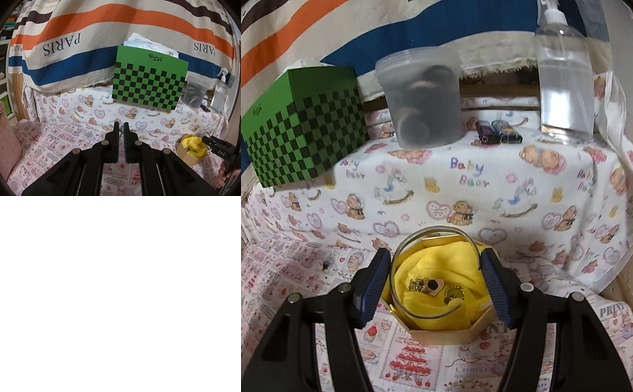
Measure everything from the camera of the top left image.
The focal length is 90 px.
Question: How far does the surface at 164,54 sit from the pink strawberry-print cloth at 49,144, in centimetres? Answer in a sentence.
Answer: The 3D distance between the pink strawberry-print cloth at 49,144 and the surface at 164,54 comes to 39.4 cm.

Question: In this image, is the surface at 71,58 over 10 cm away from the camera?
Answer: yes

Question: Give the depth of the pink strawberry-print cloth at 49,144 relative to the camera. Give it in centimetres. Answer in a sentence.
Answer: From the lens, the pink strawberry-print cloth at 49,144 is about 20.0 cm away.

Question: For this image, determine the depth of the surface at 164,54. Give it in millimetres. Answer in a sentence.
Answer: Looking through the camera, the surface at 164,54 is about 167 mm away.

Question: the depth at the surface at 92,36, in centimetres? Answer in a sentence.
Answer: The surface at 92,36 has a depth from the camera of 18.9 cm.

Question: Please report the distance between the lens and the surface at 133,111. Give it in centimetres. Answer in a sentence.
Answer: Relative to the camera, the surface at 133,111 sits at a depth of 25.8 cm.

